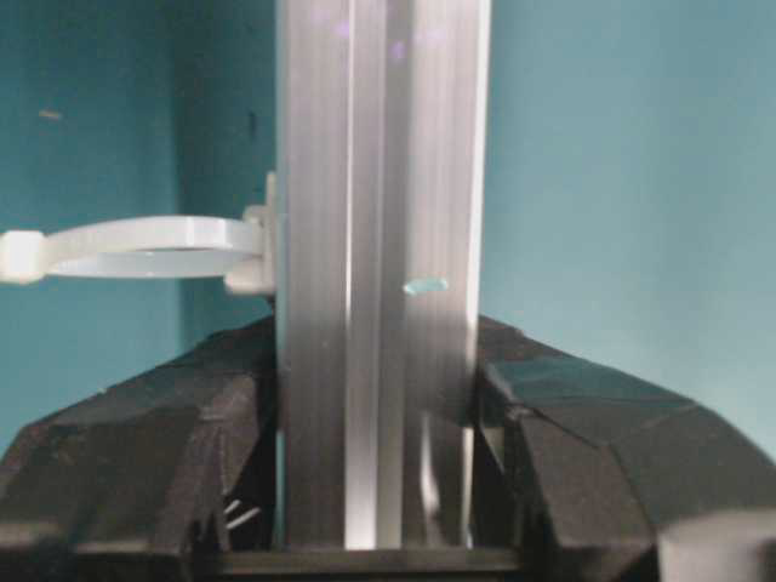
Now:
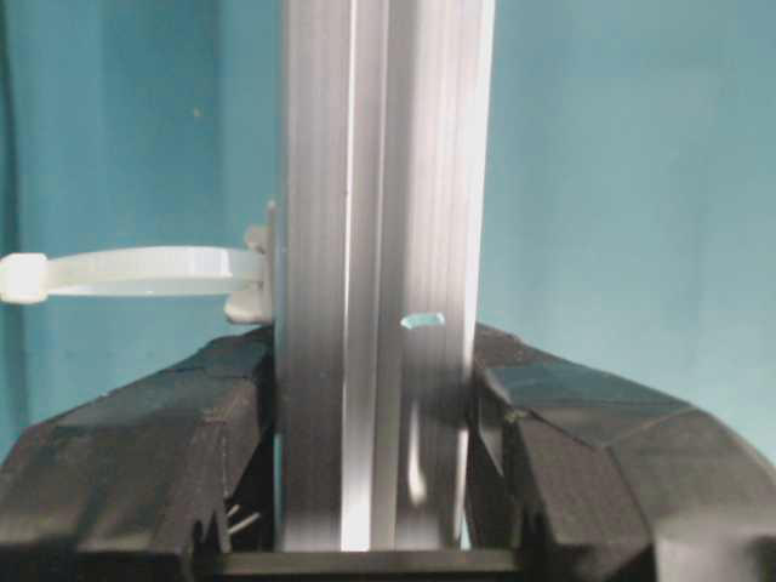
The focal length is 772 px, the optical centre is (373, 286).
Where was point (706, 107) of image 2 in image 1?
out of view
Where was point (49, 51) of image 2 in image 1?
out of view
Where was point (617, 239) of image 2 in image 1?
out of view
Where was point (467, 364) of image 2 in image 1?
moved
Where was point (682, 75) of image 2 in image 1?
out of view
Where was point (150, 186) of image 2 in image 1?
out of view
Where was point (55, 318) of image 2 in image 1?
out of view
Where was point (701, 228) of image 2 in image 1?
out of view
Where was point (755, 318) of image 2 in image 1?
out of view
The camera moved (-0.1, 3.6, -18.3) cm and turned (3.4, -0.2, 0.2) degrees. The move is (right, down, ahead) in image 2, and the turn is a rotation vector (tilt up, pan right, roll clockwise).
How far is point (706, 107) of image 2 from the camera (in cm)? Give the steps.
Same point in image 1: out of view, so can't triangulate
Depth by eye ≈ 38.1 cm
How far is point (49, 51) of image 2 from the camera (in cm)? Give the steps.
Same point in image 1: out of view, so can't triangulate
Depth by eye ≈ 37.7 cm
